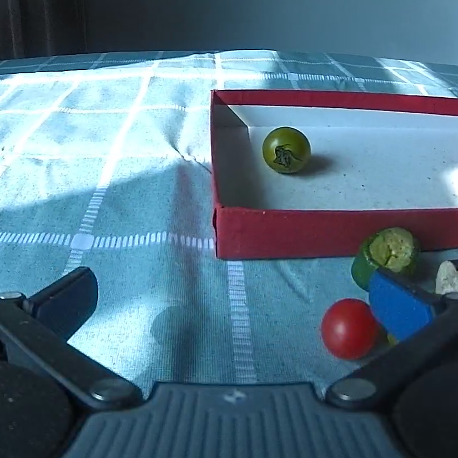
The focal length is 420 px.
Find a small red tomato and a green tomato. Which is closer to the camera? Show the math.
Small red tomato: pixel (348, 328), depth: about 15.8 cm
Green tomato: pixel (287, 147), depth: about 28.4 cm
Comparison: 15.8 < 28.4
Answer: small red tomato
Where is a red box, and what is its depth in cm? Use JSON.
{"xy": [394, 160], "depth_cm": 32.7}
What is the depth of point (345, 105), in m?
0.377
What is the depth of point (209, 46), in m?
1.213
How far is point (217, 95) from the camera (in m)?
0.364
